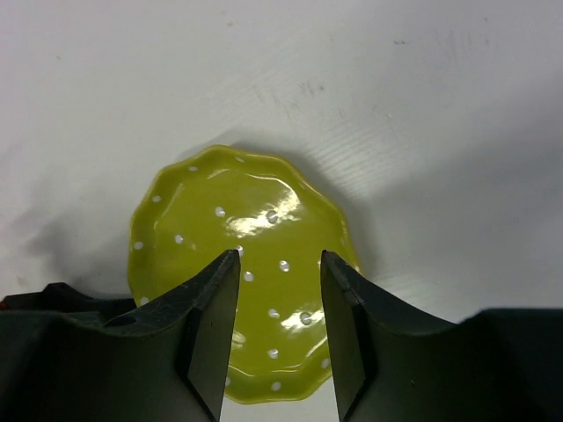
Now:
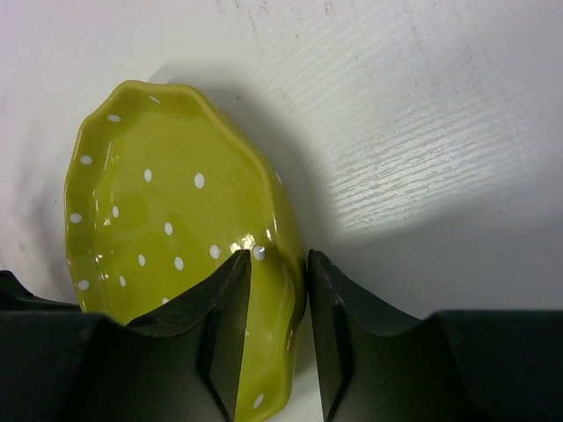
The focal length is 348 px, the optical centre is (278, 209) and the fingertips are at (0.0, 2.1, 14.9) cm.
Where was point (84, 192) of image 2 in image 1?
[148, 223]
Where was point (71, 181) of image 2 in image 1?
[139, 215]
